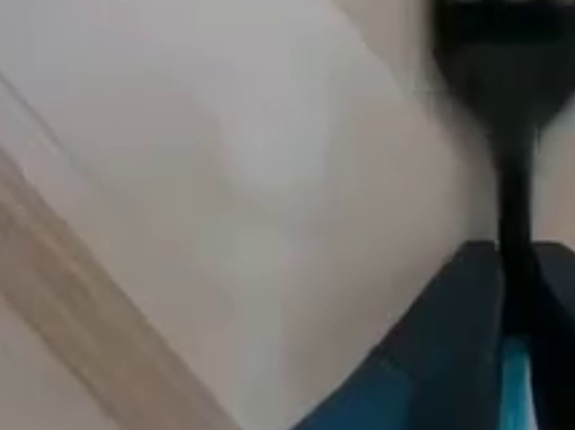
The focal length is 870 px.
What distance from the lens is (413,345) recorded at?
0.249ft

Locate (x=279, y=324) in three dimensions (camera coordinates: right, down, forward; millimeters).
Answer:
(0, 13, 112)

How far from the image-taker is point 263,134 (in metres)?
0.108

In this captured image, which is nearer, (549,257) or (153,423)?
(549,257)

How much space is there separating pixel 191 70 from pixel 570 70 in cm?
4.6

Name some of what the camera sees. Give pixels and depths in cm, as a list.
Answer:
- teal-handled fork [512, 65]: 10.0 cm

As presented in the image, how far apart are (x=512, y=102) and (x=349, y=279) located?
0.097ft

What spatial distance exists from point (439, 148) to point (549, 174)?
14 mm

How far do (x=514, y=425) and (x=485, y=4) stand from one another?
2.03 inches

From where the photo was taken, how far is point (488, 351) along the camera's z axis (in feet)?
0.245

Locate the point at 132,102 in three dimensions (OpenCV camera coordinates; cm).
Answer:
(-1.8, -1.4, 11.0)

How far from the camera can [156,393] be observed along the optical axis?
0.116 meters

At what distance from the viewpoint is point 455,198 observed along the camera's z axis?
0.105 m

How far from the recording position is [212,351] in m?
0.114

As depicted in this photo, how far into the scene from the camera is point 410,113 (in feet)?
0.342

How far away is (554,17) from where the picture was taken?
0.322 feet
